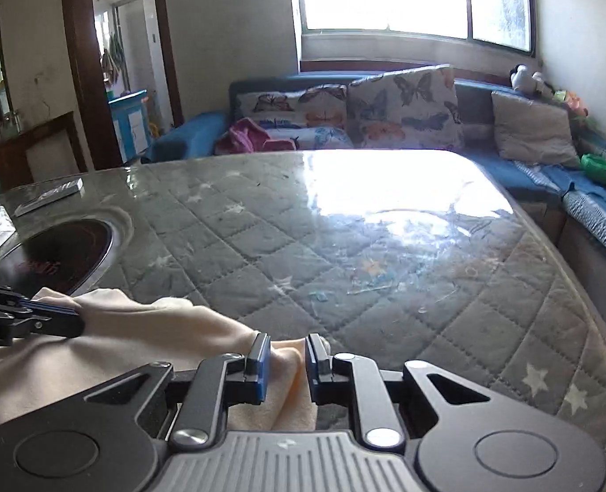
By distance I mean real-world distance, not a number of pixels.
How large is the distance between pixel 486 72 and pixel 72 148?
3.29m

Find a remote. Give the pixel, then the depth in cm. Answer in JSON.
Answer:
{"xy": [50, 197], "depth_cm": 48.8}

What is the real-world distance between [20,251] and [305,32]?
2.48 meters

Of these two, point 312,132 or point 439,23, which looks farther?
point 439,23

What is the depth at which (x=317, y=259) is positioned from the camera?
0.29 m

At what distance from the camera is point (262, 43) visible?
1676 millimetres

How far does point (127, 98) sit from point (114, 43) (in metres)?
1.05

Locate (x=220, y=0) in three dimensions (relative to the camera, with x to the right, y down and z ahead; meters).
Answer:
(-0.465, -1.485, 1.520)

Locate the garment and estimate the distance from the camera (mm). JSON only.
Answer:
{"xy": [131, 327], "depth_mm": 191}

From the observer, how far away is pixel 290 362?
0.17 m

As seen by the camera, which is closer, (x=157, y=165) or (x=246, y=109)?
(x=157, y=165)

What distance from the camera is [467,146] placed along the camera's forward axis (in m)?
1.64

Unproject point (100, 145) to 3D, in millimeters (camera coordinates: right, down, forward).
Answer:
(-1565, -814, 2125)

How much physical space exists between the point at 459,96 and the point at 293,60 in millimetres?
989

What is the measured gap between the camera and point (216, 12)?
156.4 cm

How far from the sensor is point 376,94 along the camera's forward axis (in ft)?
5.22

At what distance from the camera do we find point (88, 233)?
0.37m

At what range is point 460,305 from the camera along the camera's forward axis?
226mm
